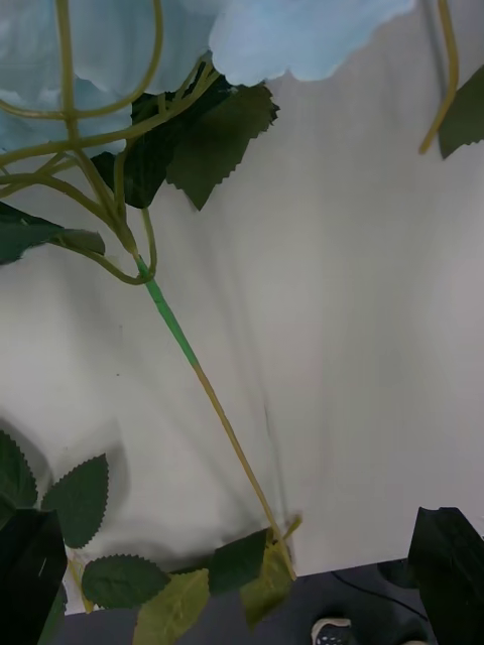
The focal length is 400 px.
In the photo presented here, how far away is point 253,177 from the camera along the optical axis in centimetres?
17.2

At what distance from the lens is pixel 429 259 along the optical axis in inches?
7.51

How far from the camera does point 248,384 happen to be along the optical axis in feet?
0.660

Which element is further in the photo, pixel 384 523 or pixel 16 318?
pixel 384 523

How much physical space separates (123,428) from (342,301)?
127 mm

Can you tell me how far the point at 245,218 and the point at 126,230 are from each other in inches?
2.07

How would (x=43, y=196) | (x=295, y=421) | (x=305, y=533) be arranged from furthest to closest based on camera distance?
(x=305, y=533), (x=295, y=421), (x=43, y=196)

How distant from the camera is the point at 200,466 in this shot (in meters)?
0.213

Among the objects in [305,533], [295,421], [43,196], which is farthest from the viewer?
[305,533]

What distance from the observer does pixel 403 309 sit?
7.76 inches

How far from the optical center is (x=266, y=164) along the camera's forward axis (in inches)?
6.74

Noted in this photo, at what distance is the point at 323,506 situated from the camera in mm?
229

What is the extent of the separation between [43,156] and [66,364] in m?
0.092

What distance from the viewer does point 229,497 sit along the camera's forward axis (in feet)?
0.725

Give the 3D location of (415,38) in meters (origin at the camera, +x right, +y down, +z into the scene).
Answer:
(0.073, -0.118, 0.162)

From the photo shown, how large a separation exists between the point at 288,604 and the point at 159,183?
260mm

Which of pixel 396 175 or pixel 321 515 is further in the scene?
pixel 321 515

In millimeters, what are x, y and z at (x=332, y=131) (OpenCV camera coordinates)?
(40, -83, 170)

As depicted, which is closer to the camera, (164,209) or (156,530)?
(164,209)

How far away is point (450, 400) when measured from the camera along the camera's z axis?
21.6 centimetres

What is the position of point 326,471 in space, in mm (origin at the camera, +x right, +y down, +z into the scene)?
(49, 84, 222)

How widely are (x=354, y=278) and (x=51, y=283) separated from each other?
0.140 meters

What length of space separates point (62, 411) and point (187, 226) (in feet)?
0.363
